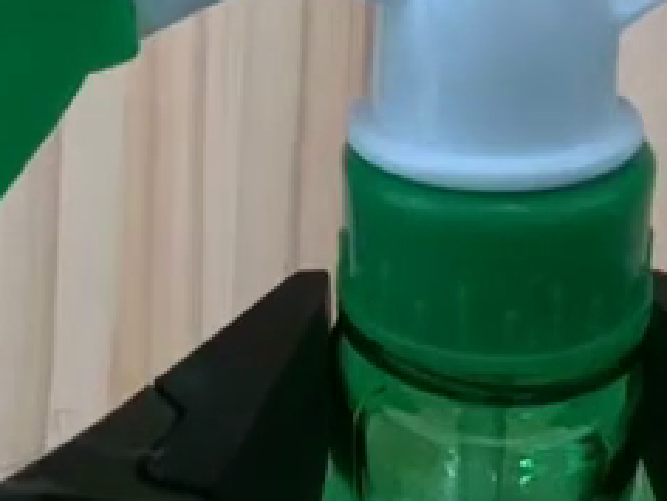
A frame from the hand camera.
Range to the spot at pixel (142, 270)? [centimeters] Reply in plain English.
From where the picture was taken, the spot at pixel (142, 270) is about 35.1cm away.
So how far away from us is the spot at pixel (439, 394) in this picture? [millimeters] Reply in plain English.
Looking through the camera, the spot at pixel (439, 394) is about 84mm away.
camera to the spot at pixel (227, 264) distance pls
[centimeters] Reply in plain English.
In camera coordinates, the spot at pixel (227, 264) has a depth of 34.5cm.
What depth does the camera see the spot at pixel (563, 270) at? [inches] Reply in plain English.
The range from the camera to the spot at pixel (563, 270) is 3.1in.
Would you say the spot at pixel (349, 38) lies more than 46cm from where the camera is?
No
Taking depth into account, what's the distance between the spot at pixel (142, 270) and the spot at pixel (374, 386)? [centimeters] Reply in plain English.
Measured in 3D, the distance from the spot at pixel (142, 270) to the spot at pixel (374, 386) is 27.4cm.
